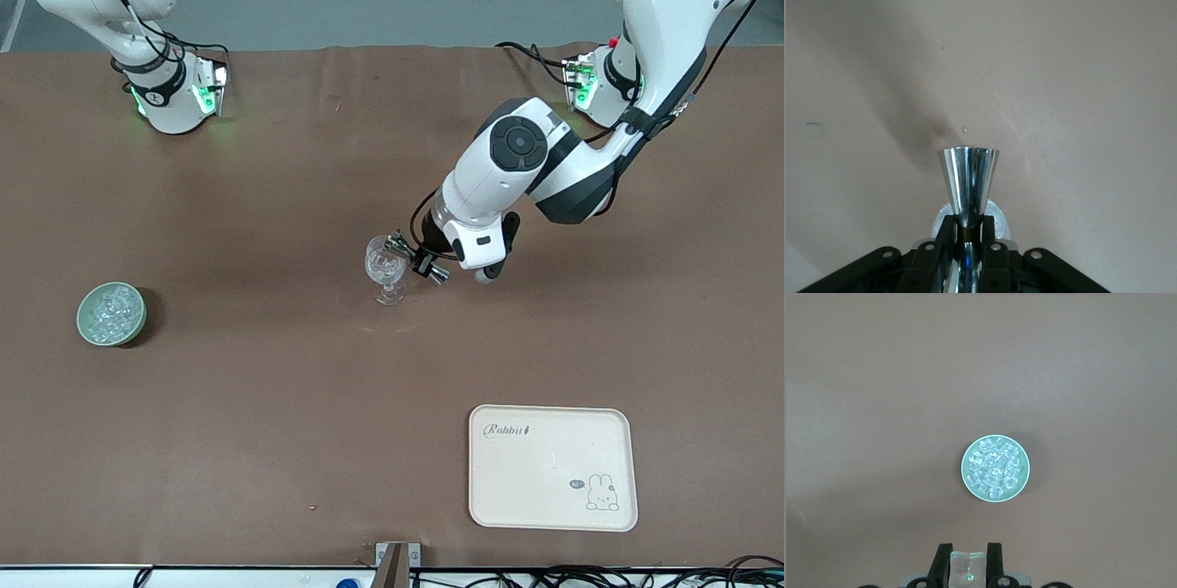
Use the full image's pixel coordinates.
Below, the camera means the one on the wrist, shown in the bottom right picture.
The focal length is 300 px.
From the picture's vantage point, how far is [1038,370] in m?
0.603

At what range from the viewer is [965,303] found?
1.970 ft

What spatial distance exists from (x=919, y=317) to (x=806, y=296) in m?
0.237

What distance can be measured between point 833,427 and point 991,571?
61.4 centimetres

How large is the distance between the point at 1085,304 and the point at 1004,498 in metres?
0.416

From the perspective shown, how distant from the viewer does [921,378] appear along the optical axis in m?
0.620

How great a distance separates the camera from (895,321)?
612mm

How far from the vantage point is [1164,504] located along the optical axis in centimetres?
61.0

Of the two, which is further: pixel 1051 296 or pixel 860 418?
pixel 860 418

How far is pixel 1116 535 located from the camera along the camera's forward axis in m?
0.622

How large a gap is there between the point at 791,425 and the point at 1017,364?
50.3 cm

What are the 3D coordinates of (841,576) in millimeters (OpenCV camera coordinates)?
(-323, 311, 672)

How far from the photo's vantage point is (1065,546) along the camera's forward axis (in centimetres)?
63.1

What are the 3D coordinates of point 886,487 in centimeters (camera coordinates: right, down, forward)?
(-20.6, 10.0, 64.5)

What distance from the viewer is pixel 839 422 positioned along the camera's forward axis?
0.639 m

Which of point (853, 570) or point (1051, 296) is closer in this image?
point (1051, 296)
